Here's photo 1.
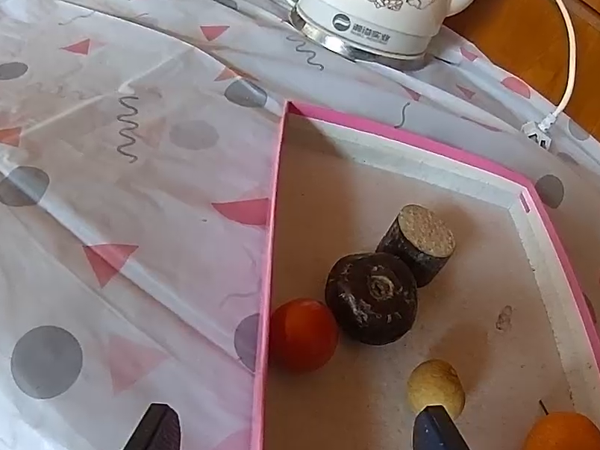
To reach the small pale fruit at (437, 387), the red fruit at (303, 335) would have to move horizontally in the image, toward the right.
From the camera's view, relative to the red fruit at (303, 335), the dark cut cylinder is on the right.
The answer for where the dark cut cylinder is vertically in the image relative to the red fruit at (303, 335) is up.
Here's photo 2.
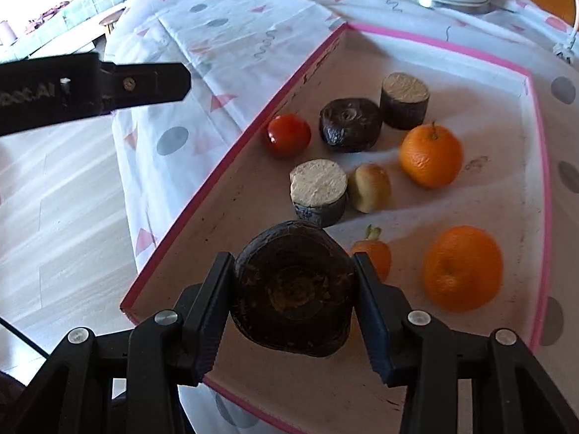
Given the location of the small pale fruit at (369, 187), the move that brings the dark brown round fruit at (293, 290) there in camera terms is 41 millimetres right, 32 millimetres up and 61 millimetres forward.
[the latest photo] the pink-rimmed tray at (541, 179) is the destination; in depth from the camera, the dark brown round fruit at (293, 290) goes farther
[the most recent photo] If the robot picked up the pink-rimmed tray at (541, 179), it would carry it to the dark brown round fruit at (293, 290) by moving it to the left in the frame.
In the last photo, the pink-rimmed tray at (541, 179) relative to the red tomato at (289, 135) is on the right.
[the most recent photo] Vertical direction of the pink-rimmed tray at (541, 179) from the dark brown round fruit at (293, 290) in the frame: up
